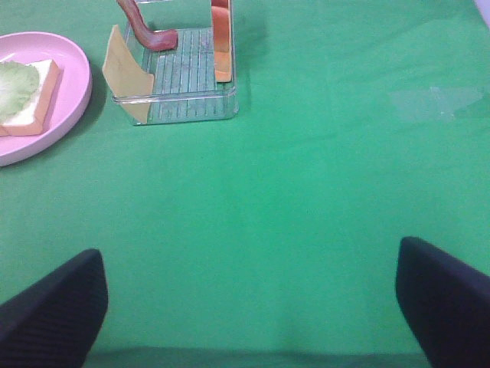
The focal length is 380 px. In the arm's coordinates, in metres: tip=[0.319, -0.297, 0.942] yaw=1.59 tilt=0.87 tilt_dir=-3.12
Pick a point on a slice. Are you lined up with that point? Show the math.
Slice: pixel (27, 122)
Where the gripper would land, going straight down: (239, 338)
Error right in the image ≈ -0.230 m
Error up in the image ≈ 0.218 m
Image right, in the arm's axes = (cos(yaw), sin(yaw)) = (cos(1.59), sin(1.59)) = (-0.019, 1.000)
Image up, in the arm's axes = (-sin(yaw), cos(yaw)) = (-1.000, -0.019)
Move = error right × image right + error up × image up = -0.230 × (-0.019, 1.000) + 0.218 × (-1.000, -0.019) = (-0.214, -0.234) m
Target = tip + move = (0.319, -0.297) + (-0.214, -0.234) = (0.105, -0.531) m
Length of the move = √((-0.214)² + (-0.234)²) = 0.317 m
Lined up (within 0.02 m)? 0.317 ≥ 0.02, so no
